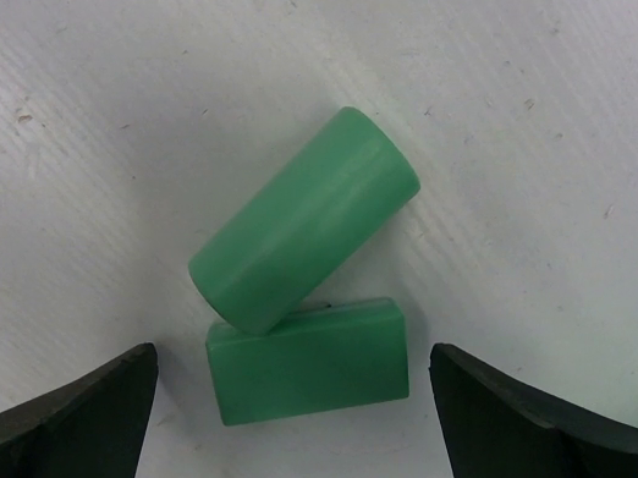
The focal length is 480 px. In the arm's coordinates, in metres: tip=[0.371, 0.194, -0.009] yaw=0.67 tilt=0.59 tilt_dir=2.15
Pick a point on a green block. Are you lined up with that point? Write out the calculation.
Green block: pixel (328, 357)
Spot straight below the gripper: (296, 342)
Gap right in the picture ≈ 0.009 m
Gap up in the picture ≈ -0.001 m
Picture right, in the arm's axes = (cos(yaw), sin(yaw)) = (cos(0.67), sin(0.67)) = (0.784, 0.621)
Picture up, in the arm's axes = (-sin(yaw), cos(yaw)) = (-0.621, 0.784)
Move = gap right · picture right + gap up · picture up = 0.009 · (0.784, 0.621) + (-0.001) · (-0.621, 0.784) = (0.008, 0.005) m
Goal = tip + move = (0.371, 0.194) + (0.008, 0.005) = (0.379, 0.199) m
Length of the move = √(0.008² + 0.005²) = 0.009 m
Lined up (within 0.02 m)? 0.009 < 0.02, so yes
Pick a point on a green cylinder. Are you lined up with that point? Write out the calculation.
Green cylinder: pixel (348, 179)
Spot straight below the gripper: (296, 342)
Gap right in the picture ≈ 0.012 m
Gap up in the picture ≈ 0.051 m
Picture right, in the arm's axes = (cos(yaw), sin(yaw)) = (cos(0.67), sin(0.67)) = (0.784, 0.621)
Picture up, in the arm's axes = (-sin(yaw), cos(yaw)) = (-0.621, 0.784)
Move = gap right · picture right + gap up · picture up = 0.012 · (0.784, 0.621) + 0.051 · (-0.621, 0.784) = (-0.022, 0.047) m
Goal = tip + move = (0.371, 0.194) + (-0.022, 0.047) = (0.349, 0.241) m
Length of the move = √((-0.022)² + 0.047²) = 0.052 m
Lined up (within 0.02 m)? 0.052 ≥ 0.02, so no
